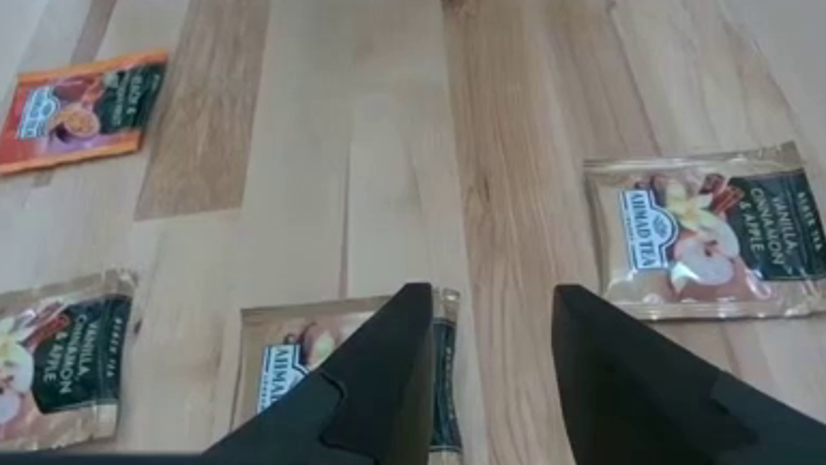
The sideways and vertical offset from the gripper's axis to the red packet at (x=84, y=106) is 17.0cm to the left and 2.2cm down.
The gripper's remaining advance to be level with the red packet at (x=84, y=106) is 22.0cm.
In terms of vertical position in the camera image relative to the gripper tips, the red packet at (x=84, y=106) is further up.
